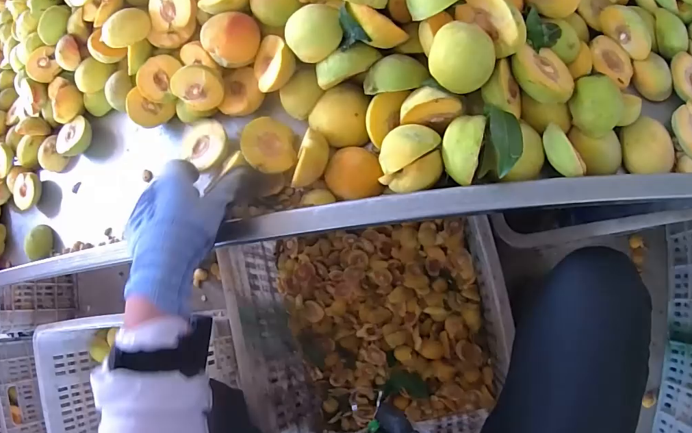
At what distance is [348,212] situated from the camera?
36.5cm

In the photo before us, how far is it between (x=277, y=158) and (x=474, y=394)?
1.672 ft

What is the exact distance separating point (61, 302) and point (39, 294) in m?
0.087

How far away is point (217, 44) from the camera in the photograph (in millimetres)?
377

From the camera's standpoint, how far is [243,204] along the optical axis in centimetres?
41.5

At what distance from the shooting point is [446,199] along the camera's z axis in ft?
1.150

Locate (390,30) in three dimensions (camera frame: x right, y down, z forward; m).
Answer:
(0.044, -0.158, 0.333)

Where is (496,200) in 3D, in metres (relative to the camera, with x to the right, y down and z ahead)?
(0.127, -0.018, 0.340)

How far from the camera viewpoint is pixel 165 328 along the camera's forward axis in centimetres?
27.7

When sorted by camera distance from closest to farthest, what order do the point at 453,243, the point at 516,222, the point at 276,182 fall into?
the point at 276,182 → the point at 516,222 → the point at 453,243

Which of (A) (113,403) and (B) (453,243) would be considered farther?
(B) (453,243)

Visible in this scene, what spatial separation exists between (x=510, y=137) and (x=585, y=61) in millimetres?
153

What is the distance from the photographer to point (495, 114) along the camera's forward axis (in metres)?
0.318

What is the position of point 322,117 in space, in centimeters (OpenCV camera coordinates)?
(-2.0, -9.7, 40.6)

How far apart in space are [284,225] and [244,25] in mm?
206

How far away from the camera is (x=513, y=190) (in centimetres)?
34.1

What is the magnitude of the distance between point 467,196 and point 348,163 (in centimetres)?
11.2

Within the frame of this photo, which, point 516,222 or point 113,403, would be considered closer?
point 113,403

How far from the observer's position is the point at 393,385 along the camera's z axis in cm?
65.2

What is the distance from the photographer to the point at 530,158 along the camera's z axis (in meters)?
0.346

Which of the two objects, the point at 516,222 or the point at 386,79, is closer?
the point at 386,79

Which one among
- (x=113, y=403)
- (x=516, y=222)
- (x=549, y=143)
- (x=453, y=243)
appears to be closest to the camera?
(x=113, y=403)

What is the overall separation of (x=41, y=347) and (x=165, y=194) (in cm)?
62.4
